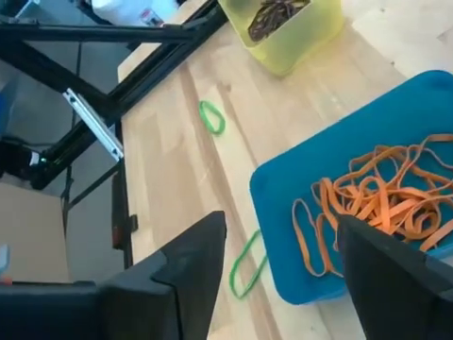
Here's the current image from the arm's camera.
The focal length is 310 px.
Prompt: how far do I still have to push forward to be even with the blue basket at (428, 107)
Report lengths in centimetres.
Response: Close to 16.4cm.

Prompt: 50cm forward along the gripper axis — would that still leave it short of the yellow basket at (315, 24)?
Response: Nope

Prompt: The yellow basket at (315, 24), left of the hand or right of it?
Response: It's right for the yellow basket at (315, 24).

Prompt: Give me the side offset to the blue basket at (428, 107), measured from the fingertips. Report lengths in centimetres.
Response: Best guess: 13.5cm right.

